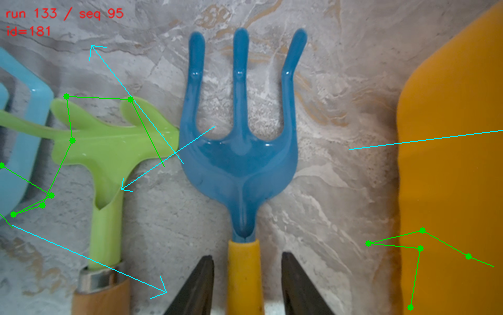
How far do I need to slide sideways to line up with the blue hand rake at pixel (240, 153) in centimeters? The side-to-side move that centers the gripper on the blue hand rake at pixel (240, 153) is 0.5 centimetres to the left.
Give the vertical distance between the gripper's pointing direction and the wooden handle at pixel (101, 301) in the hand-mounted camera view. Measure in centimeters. To bring the jaws onto the wooden handle at pixel (101, 301) vertically in the wrist view, the gripper should travel 0.3 centimetres down.
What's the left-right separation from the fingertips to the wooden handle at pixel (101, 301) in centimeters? The left/right gap between the gripper fingers and the wooden handle at pixel (101, 301) measures 6.8 centimetres to the left.
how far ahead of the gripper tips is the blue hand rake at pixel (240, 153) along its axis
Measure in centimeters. The forward distance from the fingertips along the gripper's pointing direction to the blue hand rake at pixel (240, 153) is 3.1 centimetres.
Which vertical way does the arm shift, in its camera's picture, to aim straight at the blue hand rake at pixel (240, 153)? For the fingers to point right at the blue hand rake at pixel (240, 153), the wrist-cam view says move up.
